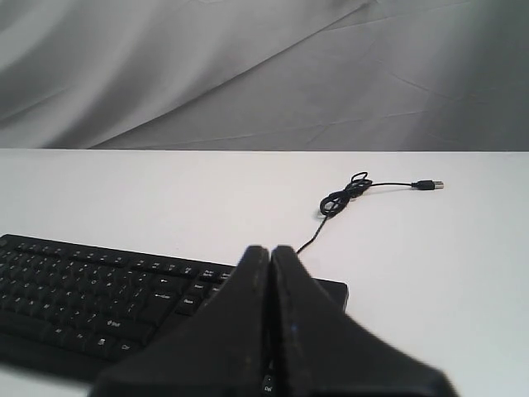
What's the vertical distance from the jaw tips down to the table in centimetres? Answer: 19.9
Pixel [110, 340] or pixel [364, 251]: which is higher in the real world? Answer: pixel [110, 340]
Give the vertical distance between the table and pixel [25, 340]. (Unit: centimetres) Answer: 2.0
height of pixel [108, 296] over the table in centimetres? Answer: 2.8
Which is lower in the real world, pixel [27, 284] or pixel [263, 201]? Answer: pixel [263, 201]
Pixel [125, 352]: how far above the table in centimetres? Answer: 2.9
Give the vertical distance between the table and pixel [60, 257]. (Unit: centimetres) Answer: 2.3
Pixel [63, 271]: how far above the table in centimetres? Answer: 2.4
